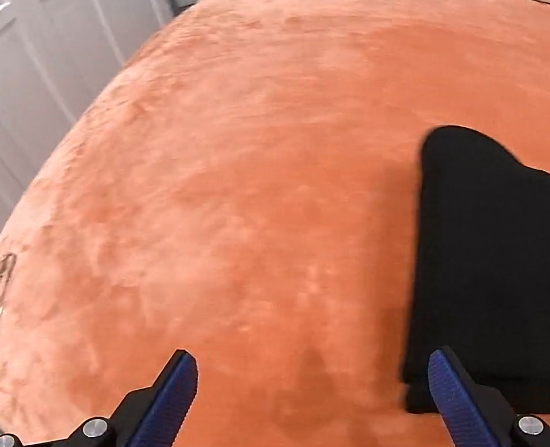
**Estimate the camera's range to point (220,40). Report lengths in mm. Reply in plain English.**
Relative to the camera, point (220,40) sits at a depth of 624mm.

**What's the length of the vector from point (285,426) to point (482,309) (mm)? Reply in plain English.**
distance from point (285,426) to point (482,309) is roughly 152mm

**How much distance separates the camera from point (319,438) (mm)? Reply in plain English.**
Point (319,438) appears at a camera distance of 199mm.

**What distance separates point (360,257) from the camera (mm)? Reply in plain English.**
The camera is separated from point (360,257) by 278mm.

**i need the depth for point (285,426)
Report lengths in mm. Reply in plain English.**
The camera is separated from point (285,426) by 208mm.

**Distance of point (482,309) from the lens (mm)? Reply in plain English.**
Measured from the camera, point (482,309) is 191mm away.

